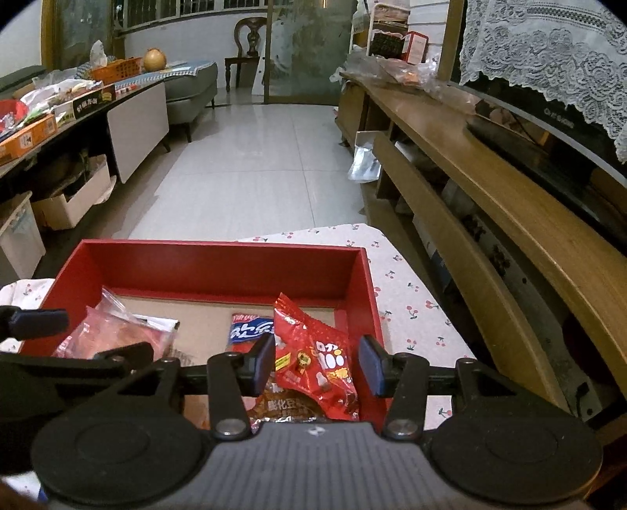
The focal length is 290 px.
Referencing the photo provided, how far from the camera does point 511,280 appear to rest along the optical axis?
0.298m

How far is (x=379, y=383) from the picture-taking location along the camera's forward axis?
96 millimetres

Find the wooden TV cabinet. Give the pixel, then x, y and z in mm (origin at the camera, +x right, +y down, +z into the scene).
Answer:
[489,188], at (193, -95, 276)

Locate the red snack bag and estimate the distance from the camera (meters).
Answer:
[313,360], 0.186 meters

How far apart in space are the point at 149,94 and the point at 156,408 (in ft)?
4.329

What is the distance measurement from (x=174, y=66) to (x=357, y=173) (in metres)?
1.403

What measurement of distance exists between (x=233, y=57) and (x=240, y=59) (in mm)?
308

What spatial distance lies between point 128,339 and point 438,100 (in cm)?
92.7

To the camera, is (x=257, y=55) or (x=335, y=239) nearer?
(x=335, y=239)

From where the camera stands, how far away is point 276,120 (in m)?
1.737

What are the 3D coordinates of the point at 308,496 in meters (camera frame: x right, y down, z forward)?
(-0.001, 0.037, 0.038)

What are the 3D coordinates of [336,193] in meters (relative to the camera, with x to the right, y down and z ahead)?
(0.073, -0.289, 1.043)

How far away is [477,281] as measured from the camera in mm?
307

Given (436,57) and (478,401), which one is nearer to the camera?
(478,401)

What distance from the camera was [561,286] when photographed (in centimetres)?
18.0

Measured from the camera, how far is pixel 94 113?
55.4cm

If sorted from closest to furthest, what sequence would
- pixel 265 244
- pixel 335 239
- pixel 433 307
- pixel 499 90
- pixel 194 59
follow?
pixel 265 244 → pixel 433 307 → pixel 335 239 → pixel 499 90 → pixel 194 59

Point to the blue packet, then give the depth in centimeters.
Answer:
(248, 329), 23.1 centimeters

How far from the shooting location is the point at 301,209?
0.953 m

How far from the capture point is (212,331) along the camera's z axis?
0.255 meters
